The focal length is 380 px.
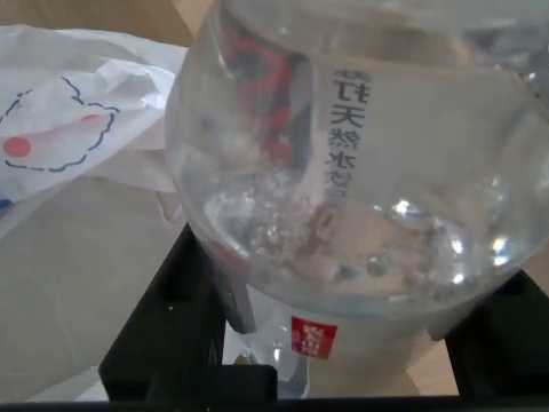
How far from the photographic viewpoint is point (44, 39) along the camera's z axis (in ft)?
0.759

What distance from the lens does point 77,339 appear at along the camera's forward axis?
230mm

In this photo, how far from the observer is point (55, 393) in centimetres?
21.4

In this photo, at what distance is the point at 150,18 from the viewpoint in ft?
1.455

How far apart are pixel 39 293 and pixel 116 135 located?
0.357 ft

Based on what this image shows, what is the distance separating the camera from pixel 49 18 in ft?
1.133

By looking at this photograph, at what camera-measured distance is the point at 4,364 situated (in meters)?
0.205

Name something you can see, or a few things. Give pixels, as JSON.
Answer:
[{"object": "bottle", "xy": [383, 172]}]

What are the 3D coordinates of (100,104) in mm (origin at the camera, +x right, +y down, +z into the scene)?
(-114, -66, 247)

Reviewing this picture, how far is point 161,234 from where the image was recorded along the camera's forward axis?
30.3cm

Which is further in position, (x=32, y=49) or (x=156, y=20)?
(x=156, y=20)

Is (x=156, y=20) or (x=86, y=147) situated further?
(x=156, y=20)

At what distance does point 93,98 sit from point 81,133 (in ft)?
0.078

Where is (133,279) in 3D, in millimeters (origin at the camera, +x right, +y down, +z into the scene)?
(-101, 53, 271)

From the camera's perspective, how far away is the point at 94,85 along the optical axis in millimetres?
246
